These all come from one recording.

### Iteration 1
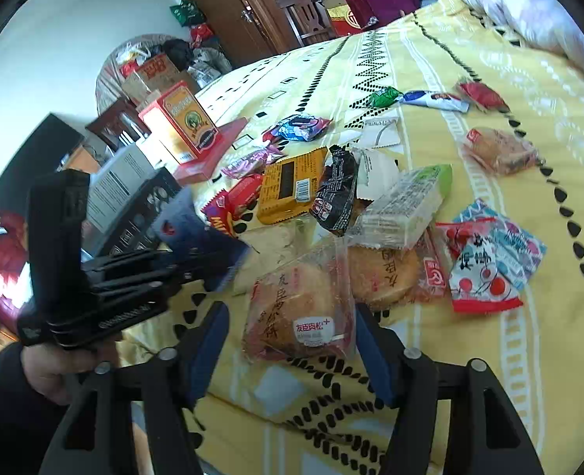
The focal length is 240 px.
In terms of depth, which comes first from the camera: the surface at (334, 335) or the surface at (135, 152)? surface at (334, 335)
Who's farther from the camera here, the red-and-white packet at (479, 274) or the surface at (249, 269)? surface at (249, 269)
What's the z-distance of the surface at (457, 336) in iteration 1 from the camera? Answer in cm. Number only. 10.2

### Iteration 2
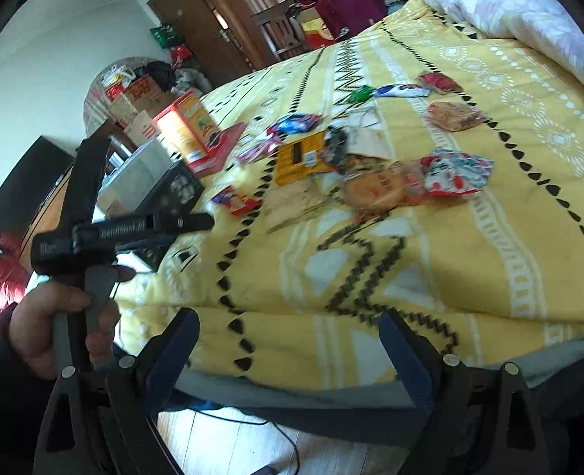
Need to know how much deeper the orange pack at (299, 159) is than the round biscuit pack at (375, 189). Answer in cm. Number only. 9.8

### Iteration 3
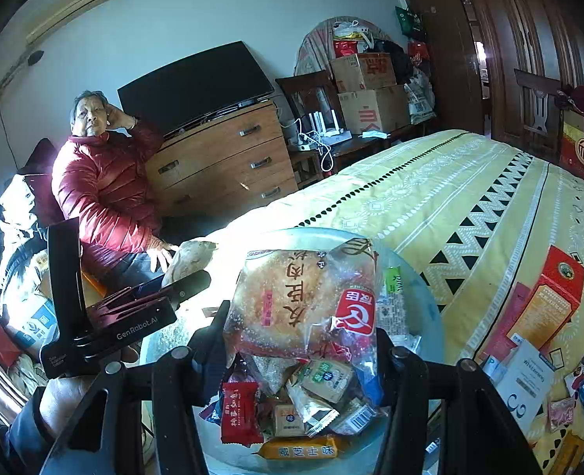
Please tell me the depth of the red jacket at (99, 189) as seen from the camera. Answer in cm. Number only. 59.2

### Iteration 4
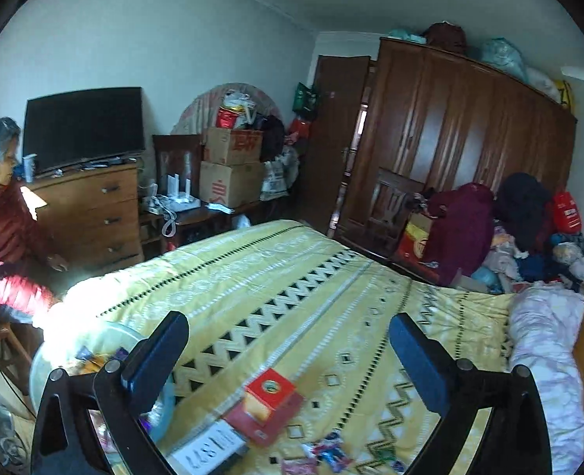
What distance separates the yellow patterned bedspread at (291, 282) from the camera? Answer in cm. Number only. 94.2
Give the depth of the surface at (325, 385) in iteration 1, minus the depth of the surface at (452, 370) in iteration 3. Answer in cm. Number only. 3.5
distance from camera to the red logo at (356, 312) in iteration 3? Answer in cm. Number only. 9.6
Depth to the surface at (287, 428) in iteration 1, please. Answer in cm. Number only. 11.2
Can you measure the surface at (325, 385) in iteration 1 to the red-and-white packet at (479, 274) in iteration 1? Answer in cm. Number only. 10.2
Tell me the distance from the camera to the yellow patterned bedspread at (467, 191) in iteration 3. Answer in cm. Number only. 52.5
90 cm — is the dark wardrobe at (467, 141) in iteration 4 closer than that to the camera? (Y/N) N
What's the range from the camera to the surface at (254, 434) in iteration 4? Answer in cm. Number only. 39.4
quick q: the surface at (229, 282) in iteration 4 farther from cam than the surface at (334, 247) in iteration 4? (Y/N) N
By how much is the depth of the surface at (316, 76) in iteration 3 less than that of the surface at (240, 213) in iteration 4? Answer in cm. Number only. 37.9
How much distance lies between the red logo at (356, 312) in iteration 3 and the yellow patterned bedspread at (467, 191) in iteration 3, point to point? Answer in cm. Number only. 64.6
